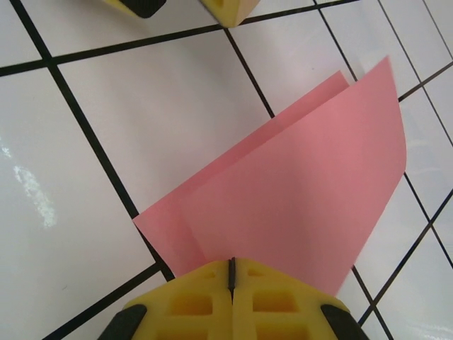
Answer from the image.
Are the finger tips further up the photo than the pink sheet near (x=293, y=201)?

No.

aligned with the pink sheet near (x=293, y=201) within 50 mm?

Yes.

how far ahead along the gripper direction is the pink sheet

71 mm.

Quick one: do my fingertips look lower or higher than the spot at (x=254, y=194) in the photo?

Lower.

